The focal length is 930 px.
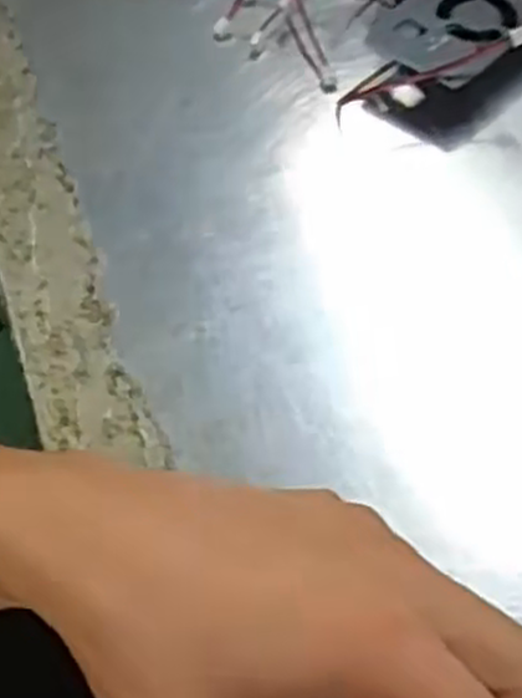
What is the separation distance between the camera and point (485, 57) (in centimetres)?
39.9

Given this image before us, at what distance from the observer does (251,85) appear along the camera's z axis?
436 mm

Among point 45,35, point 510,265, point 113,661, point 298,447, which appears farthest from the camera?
point 45,35

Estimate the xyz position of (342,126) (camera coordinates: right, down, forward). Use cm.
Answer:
(3.7, -10.2, 41.9)

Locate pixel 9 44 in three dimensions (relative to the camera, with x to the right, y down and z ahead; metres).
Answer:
(-0.125, -0.152, 0.458)

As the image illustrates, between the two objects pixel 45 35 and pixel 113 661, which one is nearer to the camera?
pixel 113 661

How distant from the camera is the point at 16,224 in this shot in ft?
1.280

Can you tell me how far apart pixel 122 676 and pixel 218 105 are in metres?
0.286

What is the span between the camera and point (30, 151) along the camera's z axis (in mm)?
414

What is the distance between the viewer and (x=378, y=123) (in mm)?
420

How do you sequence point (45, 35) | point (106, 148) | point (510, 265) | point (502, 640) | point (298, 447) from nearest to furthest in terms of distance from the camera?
1. point (502, 640)
2. point (298, 447)
3. point (510, 265)
4. point (106, 148)
5. point (45, 35)

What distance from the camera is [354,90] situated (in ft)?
1.392

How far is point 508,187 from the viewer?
0.396m

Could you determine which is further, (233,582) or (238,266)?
(238,266)

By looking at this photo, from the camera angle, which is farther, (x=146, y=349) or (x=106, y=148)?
(x=106, y=148)

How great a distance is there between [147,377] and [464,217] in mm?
149

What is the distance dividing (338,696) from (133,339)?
0.178 metres

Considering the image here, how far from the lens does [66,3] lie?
49.4 centimetres

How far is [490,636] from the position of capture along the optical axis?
242 mm

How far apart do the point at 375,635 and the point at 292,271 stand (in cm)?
18.5

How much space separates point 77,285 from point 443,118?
18.3cm

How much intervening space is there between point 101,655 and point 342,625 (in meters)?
0.057

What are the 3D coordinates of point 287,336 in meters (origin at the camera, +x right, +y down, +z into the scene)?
(0.010, -0.005, 0.352)
